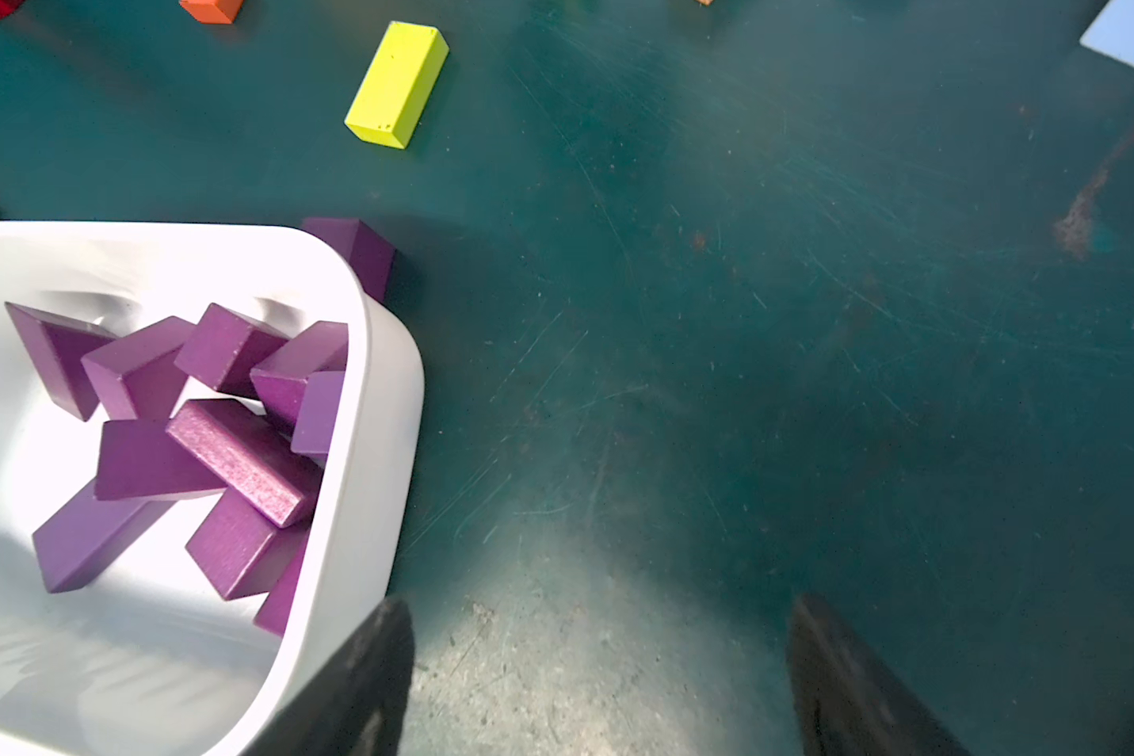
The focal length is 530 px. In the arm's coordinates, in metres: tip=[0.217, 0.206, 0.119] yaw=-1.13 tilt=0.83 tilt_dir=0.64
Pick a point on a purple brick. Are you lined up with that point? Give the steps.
Purple brick: at (56, 338)
Going straight down, the gripper lands at: (651, 588)
Gap right in the picture ≈ -0.274 m
Gap up in the picture ≈ 0.097 m
Picture right, in the arm's axes = (cos(yaw), sin(yaw)) = (cos(-1.13), sin(-1.13)) = (0.427, -0.904)
Picture up, in the arm's axes = (-sin(yaw), cos(yaw)) = (0.904, 0.427)
Move = gap right * picture right + gap up * picture up = -0.274 * (0.427, -0.904) + 0.097 * (0.904, 0.427) = (-0.029, 0.289) m
Target = tip + move = (0.217, 0.206) + (-0.029, 0.289) = (0.188, 0.495) m
Length of the move = sqrt((-0.029)^2 + 0.289^2) = 0.290 m
Lined up (within 0.02 m)? 0.290 >= 0.02, so no
